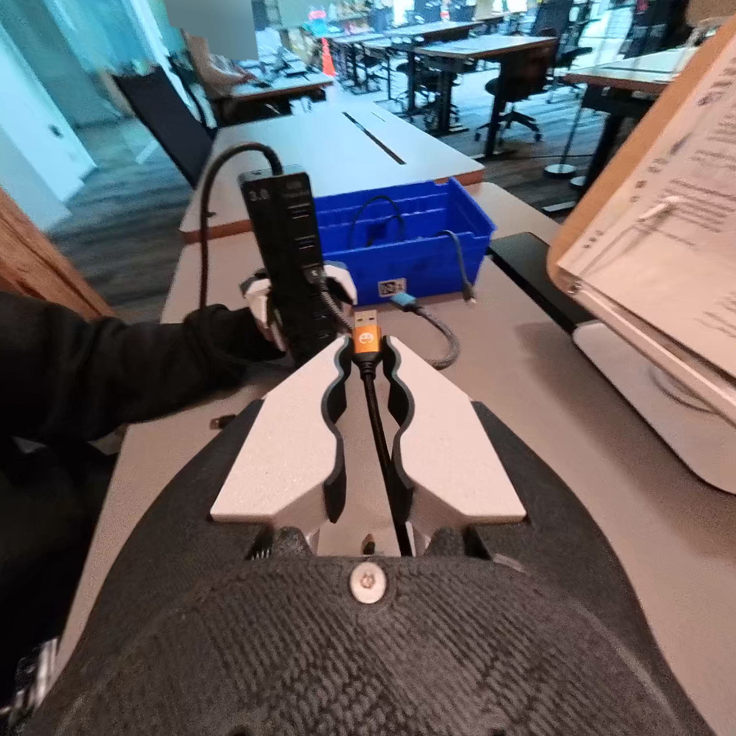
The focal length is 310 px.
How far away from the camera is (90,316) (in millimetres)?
810

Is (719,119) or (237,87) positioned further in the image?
(237,87)

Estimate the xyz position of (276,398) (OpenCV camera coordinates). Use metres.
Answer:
(-0.028, 0.009, 0.095)

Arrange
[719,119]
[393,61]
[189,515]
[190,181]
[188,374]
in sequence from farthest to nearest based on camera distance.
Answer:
[393,61]
[190,181]
[188,374]
[719,119]
[189,515]

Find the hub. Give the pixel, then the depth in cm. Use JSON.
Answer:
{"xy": [285, 247], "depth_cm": 23.3}

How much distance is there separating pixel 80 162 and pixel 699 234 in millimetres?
5944

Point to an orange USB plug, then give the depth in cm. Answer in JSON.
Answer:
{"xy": [365, 336], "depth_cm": 13.7}

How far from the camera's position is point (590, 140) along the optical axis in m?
3.037

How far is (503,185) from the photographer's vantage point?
2.547 metres

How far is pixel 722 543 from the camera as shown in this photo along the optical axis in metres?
0.249

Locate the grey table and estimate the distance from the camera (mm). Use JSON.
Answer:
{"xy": [518, 398], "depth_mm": 357}

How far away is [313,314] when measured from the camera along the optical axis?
0.273 metres

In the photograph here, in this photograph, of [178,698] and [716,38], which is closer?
[178,698]

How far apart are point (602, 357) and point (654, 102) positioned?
73.14 inches

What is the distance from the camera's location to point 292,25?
4656mm

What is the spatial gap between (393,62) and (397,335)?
21.195ft

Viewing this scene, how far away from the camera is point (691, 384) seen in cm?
23.0

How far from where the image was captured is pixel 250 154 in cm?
111.1

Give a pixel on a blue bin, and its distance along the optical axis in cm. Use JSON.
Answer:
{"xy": [418, 255], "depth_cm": 43.0}

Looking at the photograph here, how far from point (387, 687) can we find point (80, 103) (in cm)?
625.2

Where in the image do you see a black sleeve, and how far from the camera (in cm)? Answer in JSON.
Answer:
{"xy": [99, 358], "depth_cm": 35.7}

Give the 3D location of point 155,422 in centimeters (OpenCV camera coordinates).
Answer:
(-26.5, 6.8, 38.4)

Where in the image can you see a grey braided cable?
(328, 303)
